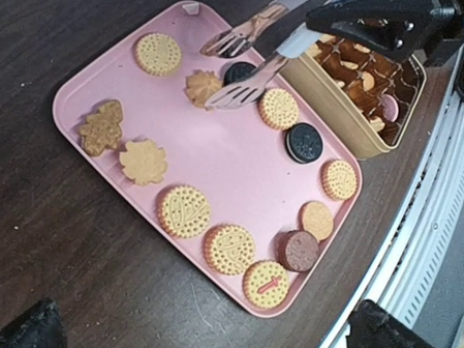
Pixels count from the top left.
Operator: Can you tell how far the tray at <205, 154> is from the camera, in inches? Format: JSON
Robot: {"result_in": 13.5}
